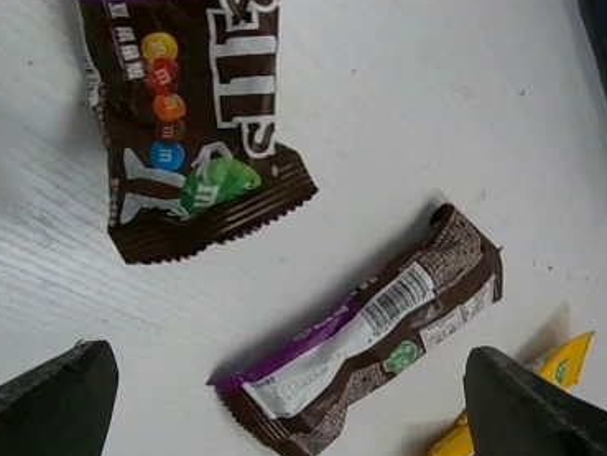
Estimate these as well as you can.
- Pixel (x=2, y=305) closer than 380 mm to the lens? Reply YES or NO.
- YES
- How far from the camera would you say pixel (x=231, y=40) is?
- 163 mm
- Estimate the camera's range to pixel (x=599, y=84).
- 297 mm
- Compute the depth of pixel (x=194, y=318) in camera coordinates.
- 225 mm
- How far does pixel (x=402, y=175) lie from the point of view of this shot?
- 252 mm
